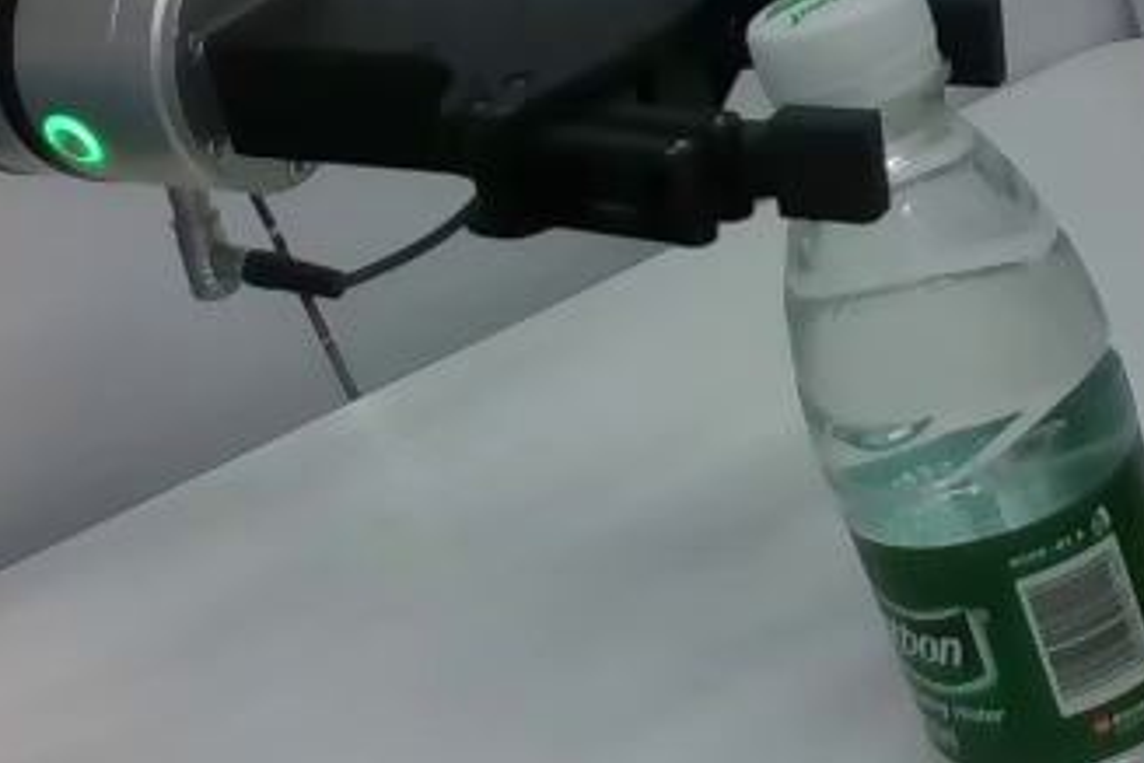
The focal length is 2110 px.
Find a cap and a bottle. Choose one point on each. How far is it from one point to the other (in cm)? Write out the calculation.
Cap: pixel (844, 43), depth ≈ 35.4 cm
Bottle: pixel (963, 386), depth ≈ 37.2 cm
Offset in the image plane ≈ 6.1 cm
Depth offset = 37.2 - 35.4 = 1.8 cm
Straight-line distance = √(offset in the image plane² + depth offset²) = √(6.1² + 1.8²) = 6.4 cm
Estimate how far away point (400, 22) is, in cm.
38.2
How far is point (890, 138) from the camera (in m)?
0.36
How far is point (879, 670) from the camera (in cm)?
51.1
